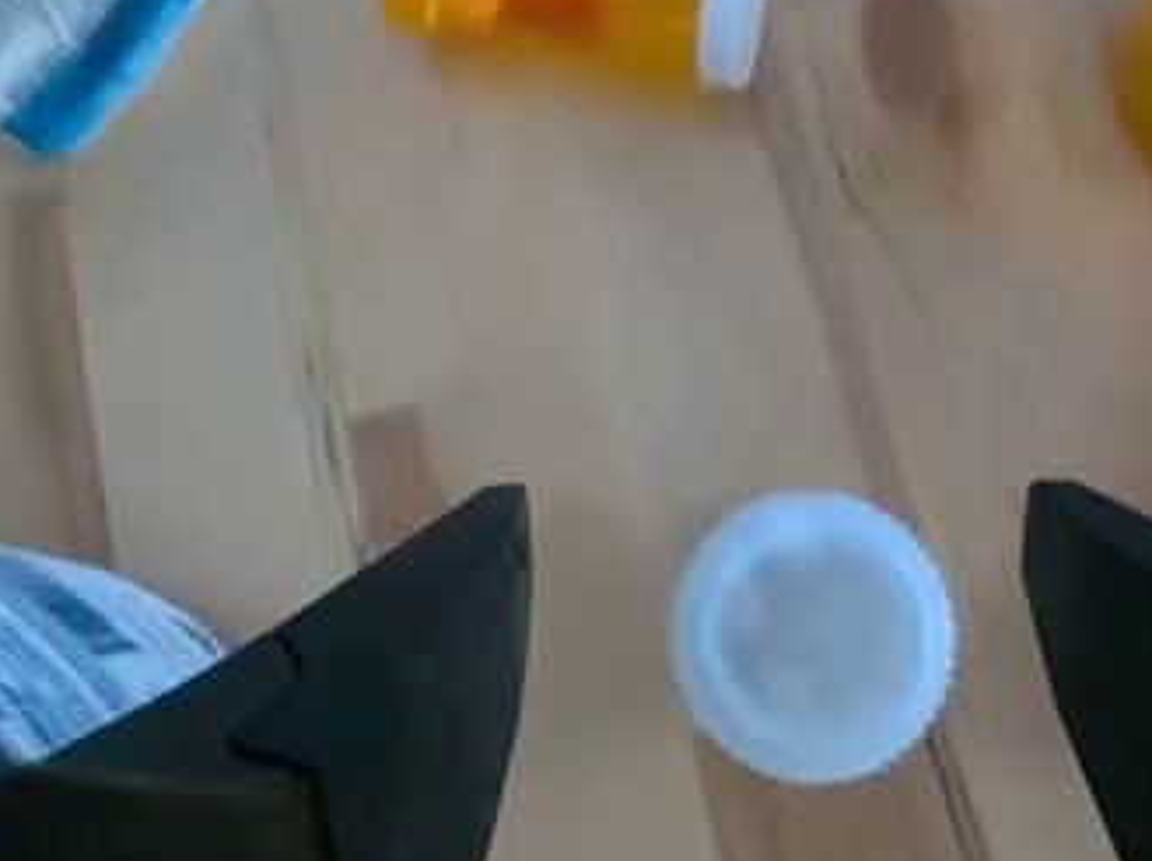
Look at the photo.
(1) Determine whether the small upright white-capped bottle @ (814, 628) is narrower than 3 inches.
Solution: Yes
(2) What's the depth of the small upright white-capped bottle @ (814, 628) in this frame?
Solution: 12.3 centimetres
